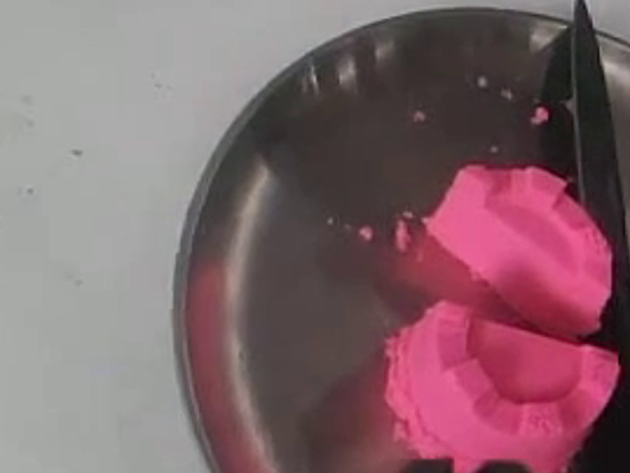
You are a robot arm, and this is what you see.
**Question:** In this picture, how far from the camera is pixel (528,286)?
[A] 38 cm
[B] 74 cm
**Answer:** [A] 38 cm

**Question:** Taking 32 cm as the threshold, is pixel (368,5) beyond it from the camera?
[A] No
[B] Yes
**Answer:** [B] Yes

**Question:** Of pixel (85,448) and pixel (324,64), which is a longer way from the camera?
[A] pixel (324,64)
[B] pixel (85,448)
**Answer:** [A] pixel (324,64)

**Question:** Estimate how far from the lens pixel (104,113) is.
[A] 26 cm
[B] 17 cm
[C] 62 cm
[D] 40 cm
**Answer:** [D] 40 cm

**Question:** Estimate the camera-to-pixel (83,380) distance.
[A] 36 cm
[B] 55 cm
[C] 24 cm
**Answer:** [A] 36 cm

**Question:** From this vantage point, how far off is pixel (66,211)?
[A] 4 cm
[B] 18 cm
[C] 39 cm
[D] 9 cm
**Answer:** [C] 39 cm

